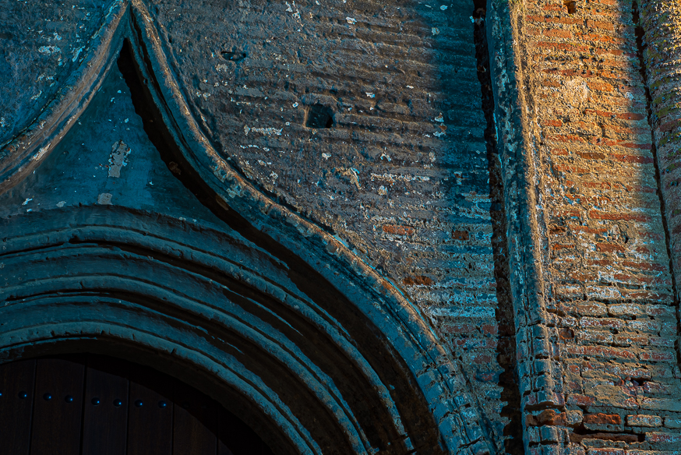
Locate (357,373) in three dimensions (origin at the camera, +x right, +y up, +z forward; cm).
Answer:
(7, -58, 318)

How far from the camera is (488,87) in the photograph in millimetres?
3636

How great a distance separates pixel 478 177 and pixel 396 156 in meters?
0.37

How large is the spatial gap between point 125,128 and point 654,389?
7.89 feet

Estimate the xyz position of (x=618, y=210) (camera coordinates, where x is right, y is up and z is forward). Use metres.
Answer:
(1.21, 0.07, 3.41)

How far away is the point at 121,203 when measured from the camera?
3.21m

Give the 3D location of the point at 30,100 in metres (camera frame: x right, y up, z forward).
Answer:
(-1.24, 0.51, 3.28)

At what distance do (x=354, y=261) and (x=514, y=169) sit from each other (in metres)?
0.82

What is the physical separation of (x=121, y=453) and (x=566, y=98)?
96.1 inches

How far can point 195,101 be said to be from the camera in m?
3.38

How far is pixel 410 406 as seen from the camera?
312 cm

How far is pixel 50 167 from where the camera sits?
3265mm

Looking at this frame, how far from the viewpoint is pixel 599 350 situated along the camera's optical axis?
3.18 m

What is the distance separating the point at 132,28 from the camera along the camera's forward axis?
11.3ft

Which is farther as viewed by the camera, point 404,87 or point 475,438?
point 404,87

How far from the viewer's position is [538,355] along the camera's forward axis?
3055mm

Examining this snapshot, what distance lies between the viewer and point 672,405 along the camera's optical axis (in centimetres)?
312

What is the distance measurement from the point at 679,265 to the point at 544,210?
0.61 meters

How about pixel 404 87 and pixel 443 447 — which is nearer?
pixel 443 447

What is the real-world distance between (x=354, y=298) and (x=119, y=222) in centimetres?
97
